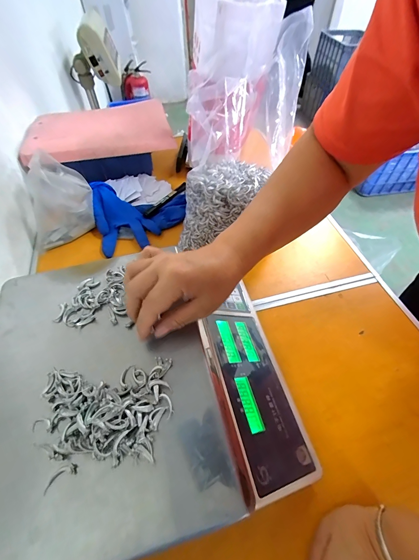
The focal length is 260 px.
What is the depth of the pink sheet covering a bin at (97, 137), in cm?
60.4
